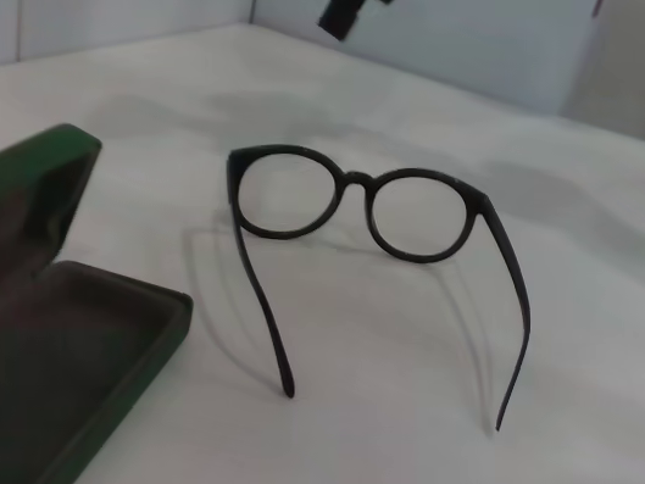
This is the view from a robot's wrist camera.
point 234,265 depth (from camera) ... 15.0 in
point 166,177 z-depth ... 18.1 in
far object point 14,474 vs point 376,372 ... point 376,372
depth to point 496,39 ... 31.6 in
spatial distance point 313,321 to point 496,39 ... 21.8 in
